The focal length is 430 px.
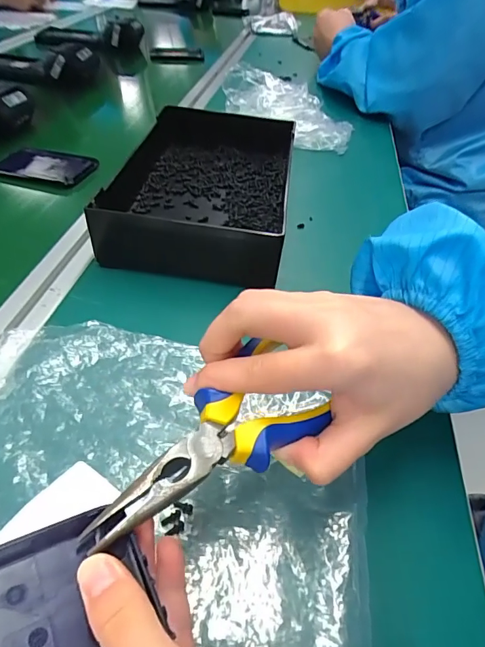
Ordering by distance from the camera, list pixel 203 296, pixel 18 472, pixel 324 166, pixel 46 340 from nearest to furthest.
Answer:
1. pixel 18 472
2. pixel 46 340
3. pixel 203 296
4. pixel 324 166

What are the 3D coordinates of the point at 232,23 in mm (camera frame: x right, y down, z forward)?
(-37, -1095, 1570)

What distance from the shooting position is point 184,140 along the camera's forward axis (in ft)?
1.75

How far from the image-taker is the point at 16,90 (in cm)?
58.2

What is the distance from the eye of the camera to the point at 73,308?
0.34 m

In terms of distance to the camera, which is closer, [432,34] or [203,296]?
[203,296]

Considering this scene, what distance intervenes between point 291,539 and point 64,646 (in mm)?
120

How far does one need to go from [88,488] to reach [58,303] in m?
0.16

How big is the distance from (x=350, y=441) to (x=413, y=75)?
61.7 cm

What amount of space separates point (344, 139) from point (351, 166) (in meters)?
0.04

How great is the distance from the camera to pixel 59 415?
268mm

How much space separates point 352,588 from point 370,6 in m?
1.00

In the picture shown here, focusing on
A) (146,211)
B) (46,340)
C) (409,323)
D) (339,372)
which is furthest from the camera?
(146,211)

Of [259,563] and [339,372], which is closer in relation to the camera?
[339,372]

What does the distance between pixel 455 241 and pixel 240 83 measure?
0.55 m

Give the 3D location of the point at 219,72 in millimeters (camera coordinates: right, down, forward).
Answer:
(-46, -495, 847)

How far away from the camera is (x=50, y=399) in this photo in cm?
27.5

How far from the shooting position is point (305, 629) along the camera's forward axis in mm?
196

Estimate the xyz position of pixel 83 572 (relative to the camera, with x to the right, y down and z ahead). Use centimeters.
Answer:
(-5.6, 8.8, 15.2)

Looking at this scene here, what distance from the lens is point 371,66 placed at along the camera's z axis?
64.4 centimetres

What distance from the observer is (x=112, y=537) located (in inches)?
6.31

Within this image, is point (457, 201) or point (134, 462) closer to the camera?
point (134, 462)

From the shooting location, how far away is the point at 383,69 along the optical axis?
626mm
